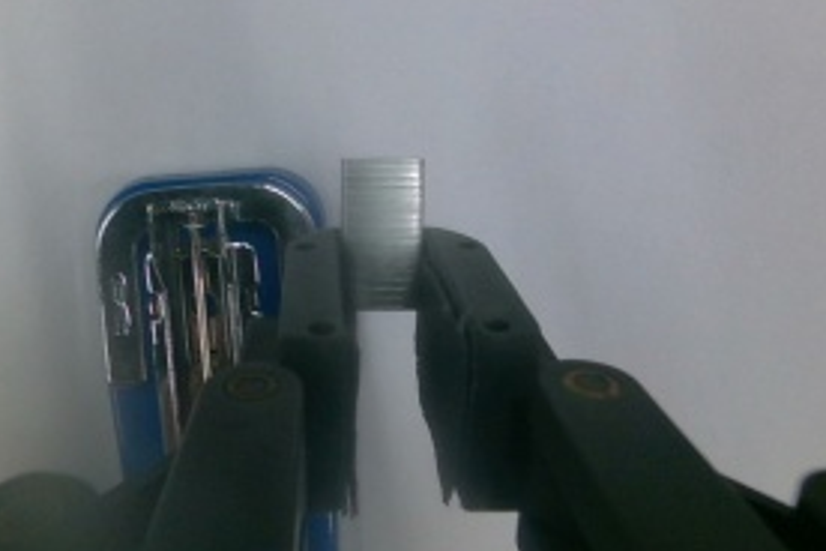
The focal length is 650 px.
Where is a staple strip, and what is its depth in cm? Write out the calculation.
Pixel: (381, 229)
Opposite edges: (383, 160), (383, 309)
Span in pixels = 309 - 160 = 149 px
Physical span: about 2.5 cm
Distance from the camera = focal length * physical span / span in pixels = 650 * 2.5 / 149 = 10.9 cm
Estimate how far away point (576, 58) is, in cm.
17.6
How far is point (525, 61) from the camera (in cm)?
17.5
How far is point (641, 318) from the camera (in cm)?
17.8
